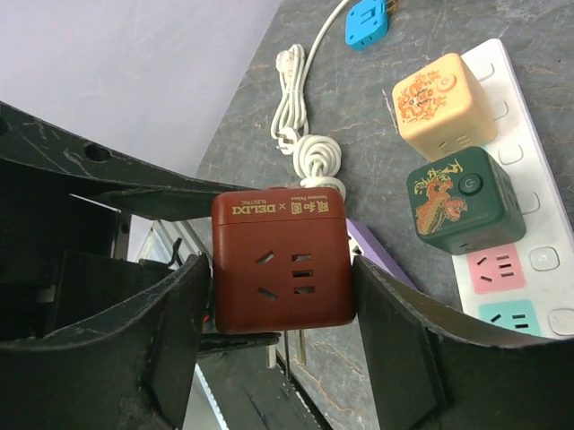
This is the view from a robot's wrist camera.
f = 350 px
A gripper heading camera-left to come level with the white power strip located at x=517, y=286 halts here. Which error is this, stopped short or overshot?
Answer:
overshot
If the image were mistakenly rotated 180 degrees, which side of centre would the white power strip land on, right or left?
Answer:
left
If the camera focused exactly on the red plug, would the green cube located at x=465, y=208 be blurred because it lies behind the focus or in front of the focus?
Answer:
behind the focus
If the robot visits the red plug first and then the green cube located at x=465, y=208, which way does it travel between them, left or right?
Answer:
right
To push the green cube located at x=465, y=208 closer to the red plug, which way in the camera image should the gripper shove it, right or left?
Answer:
left
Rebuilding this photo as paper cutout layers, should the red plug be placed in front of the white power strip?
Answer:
yes
